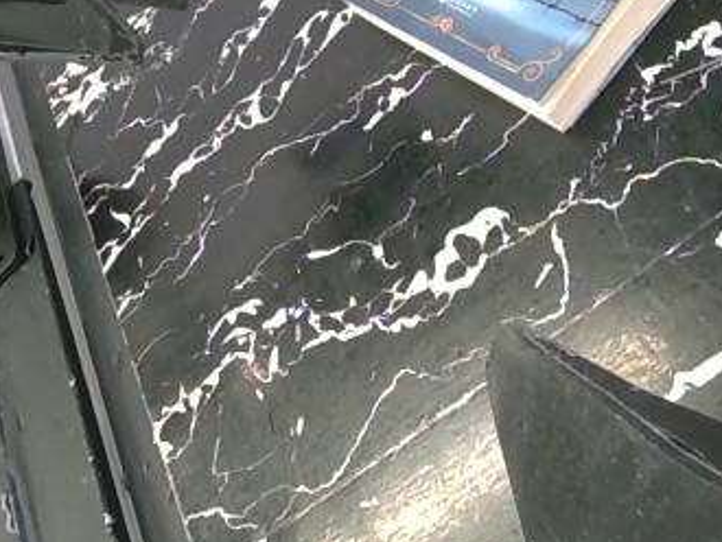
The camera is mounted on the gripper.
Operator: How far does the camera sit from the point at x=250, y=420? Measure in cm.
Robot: Roughly 39.8 cm.
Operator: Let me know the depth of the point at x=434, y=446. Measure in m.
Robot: Roughly 0.346 m.
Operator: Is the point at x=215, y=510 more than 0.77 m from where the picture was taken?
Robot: No.
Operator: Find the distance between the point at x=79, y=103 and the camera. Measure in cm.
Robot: Roughly 56.3 cm.
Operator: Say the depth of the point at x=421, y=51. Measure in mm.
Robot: Roughly 415 mm.
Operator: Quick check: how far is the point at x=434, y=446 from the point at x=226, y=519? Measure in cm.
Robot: Roughly 10.7 cm.
